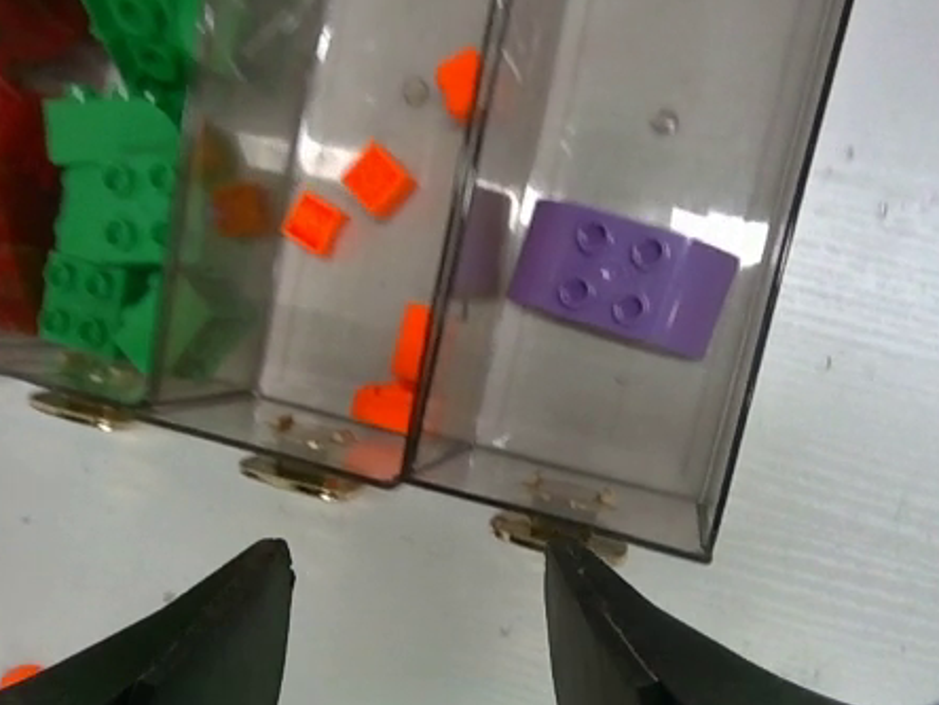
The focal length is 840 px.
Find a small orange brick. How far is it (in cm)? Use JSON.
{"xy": [379, 181], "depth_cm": 25.7}
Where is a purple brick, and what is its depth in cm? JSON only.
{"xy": [618, 276], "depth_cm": 23.3}
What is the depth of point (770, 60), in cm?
23.5
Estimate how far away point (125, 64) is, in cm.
27.4
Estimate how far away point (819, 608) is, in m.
0.249
